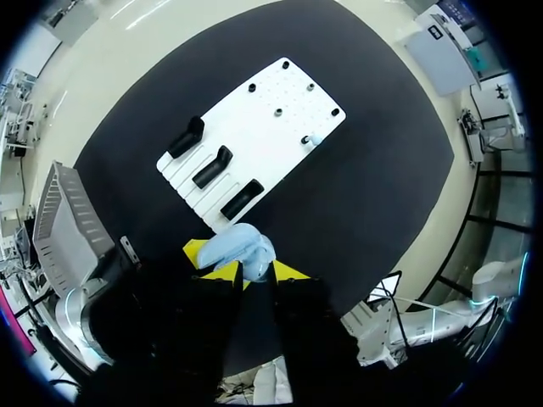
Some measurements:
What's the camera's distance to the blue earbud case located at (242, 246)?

approximately 0.11 m

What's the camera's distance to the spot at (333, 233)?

approximately 0.29 m

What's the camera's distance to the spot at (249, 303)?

approximately 0.28 m

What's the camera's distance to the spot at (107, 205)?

approximately 0.25 m

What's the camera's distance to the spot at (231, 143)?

approximately 0.26 m

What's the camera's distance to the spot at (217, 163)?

approximately 0.24 m

